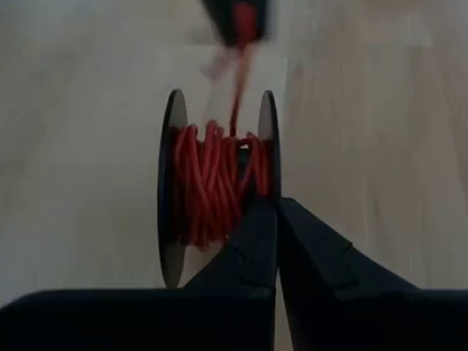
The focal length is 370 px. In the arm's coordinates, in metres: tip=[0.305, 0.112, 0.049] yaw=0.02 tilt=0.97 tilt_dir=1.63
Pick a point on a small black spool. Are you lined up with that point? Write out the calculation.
Small black spool: at (214, 190)
Going straight down, the gripper lands at: (274, 268)
Gap right in the image ≈ -0.018 m
Gap up in the image ≈ 0.007 m
Image right, in the arm's axes = (cos(yaw), sin(yaw)) = (cos(0.02), sin(0.02)) = (1.000, 0.020)
Image up, in the arm's axes = (-sin(yaw), cos(yaw)) = (-0.020, 1.000)
Move = gap right × image right + gap up × image up = -0.018 × (1.000, 0.020) + 0.007 × (-0.020, 1.000) = (-0.018, 0.007) m
Goal = tip + move = (0.305, 0.112) + (-0.018, 0.007) = (0.287, 0.119) m
Length of the move = √((-0.018)² + 0.007²) = 0.019 m
Lined up (within 0.02 m)? 0.019 < 0.02, so yes
